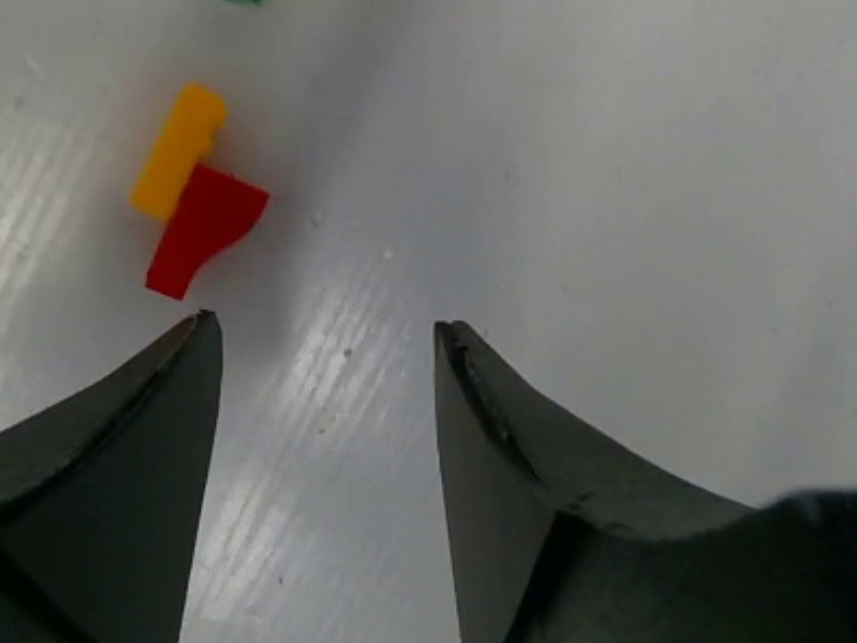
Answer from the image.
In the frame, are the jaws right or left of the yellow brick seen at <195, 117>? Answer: right
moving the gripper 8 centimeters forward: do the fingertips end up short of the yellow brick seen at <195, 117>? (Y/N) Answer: N
